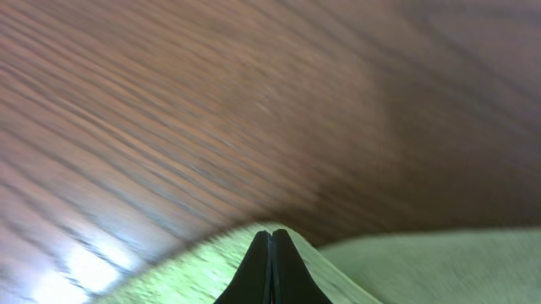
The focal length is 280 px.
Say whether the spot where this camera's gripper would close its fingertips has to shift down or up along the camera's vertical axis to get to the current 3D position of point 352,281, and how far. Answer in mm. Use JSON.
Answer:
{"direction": "down", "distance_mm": 32}

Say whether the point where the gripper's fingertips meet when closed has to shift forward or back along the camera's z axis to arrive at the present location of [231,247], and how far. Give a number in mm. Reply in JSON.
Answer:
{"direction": "forward", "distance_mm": 48}

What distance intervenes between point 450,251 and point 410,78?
101 millimetres

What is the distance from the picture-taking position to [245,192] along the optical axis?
14.8cm

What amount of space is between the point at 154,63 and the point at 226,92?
0.045 m

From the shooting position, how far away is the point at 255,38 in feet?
0.537

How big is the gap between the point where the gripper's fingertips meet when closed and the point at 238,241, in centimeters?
5.2

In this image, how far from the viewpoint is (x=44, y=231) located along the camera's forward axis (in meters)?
0.139

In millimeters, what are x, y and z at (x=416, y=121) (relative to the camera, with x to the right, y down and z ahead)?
(87, -17, 161)

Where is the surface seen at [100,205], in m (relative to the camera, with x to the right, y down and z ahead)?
(-0.088, 0.029, 0.142)

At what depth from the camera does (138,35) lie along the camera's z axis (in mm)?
160

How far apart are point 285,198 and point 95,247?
10.1 centimetres

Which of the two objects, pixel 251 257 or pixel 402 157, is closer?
pixel 251 257

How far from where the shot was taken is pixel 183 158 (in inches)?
5.87

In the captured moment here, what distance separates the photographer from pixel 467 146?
0.160 metres

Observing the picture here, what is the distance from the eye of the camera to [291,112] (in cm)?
15.7

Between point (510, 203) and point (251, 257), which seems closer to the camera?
point (251, 257)

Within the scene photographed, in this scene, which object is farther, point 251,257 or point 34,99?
point 34,99

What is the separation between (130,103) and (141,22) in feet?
0.165

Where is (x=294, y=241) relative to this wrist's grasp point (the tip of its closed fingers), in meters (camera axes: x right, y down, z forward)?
(0.014, 0.012, 0.046)

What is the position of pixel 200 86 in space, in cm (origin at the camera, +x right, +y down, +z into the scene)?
(-3.8, -3.7, 15.7)

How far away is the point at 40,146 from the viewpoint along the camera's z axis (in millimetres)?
146

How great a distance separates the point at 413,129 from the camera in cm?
16.0

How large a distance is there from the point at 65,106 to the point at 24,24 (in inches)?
2.23

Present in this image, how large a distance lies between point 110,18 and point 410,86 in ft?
0.601
